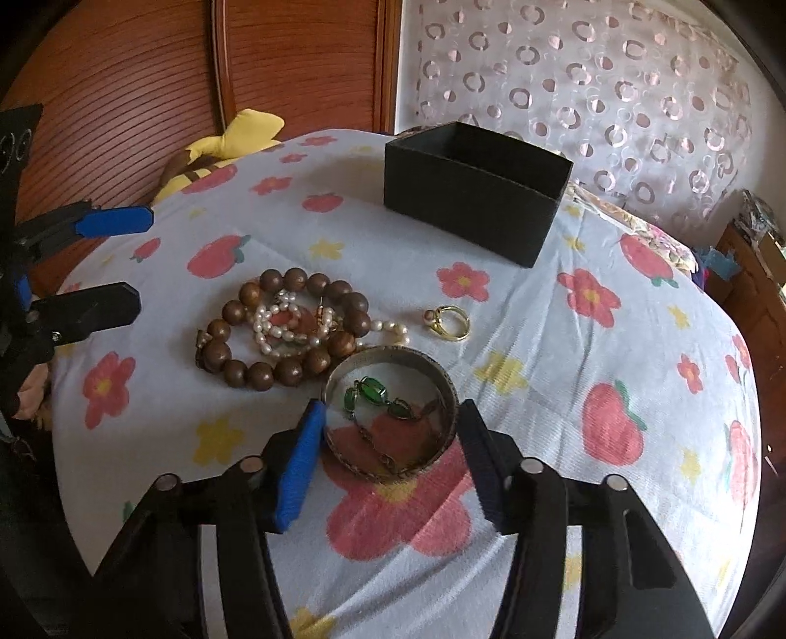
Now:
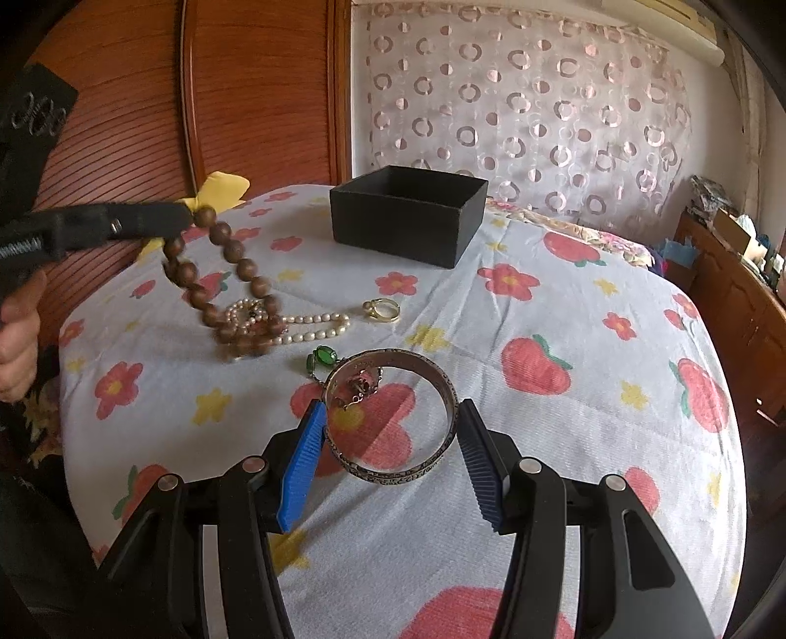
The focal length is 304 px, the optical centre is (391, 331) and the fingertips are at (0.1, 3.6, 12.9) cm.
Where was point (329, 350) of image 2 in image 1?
[378, 385]
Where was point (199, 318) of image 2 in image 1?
[206, 300]
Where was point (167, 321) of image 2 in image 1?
[168, 299]
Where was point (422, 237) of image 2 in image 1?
[499, 221]
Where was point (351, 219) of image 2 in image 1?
[409, 183]
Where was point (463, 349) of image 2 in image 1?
[543, 394]
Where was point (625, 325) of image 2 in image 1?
[694, 372]
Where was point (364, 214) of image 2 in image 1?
[426, 179]
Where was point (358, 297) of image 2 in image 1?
[414, 294]
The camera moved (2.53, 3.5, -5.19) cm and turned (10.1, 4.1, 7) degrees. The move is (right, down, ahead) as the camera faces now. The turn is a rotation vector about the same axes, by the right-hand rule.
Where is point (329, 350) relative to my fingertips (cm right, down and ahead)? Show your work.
Same point in image 1: (378, 385)
Lens distortion: small
With the camera's turn undone = (378, 385) rotated by (-10.1, -4.1, -7) degrees = (365, 446)
Disparity in y = 446 − 350 = 96 px
Pixels from centre = 446 − 331 = 115 px
Depth = (focal length × move down − pixels from centre × move ahead) ÷ disparity = (304 × 3.5 − 115 × (-5.19)) ÷ 96 = (1064 − (-596.85)) ÷ 96 = 1660.85 ÷ 96 = 17.3 cm
Right of the camera = (x − centre x) × depth ÷ focal length = (329 − 391) × 17.3 ÷ 304 = -3.5 cm
Down from the camera = (y − centre y) × depth ÷ focal length = (350 − 331) × 17.3 ÷ 304 = 1.1 cm
From the fingertips = (right, down, depth) − fingertips = (-3.5, 1.1, 17.3) − (0.1, 3.6, 12.9) = (-3.6, -2.5, 4.4) cm
Is that point where the fingertips would close? no
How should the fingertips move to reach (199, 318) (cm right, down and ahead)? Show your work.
Same point in image 1: (206, 300)
Lens distortion: noticeable, but triangulation still works here
With the camera's turn undone = (206, 300) rotated by (-10.1, -4.1, -7) degrees = (175, 379)
Disparity in y = 379 − 318 = 61 px
Pixels from centre = 379 − 331 = 48 px
Depth = (focal length × move down − pixels from centre × move ahead) ÷ disparity = (304 × 3.5 − 48 × (-5.19)) ÷ 61 = (1064 − (-249.12)) ÷ 61 = 1313.12 ÷ 61 = 21.5 cm
Right of the camera ≈ -16.0 cm
Down from the camera ≈ -1.0 cm
From the fingertips = (right, down, depth) − fingertips = (-16.0, -1.0, 21.5) − (0.1, 3.6, 12.9) = (-16.1, -4.6, 8.6) cm
Is that point where the fingertips would close? no
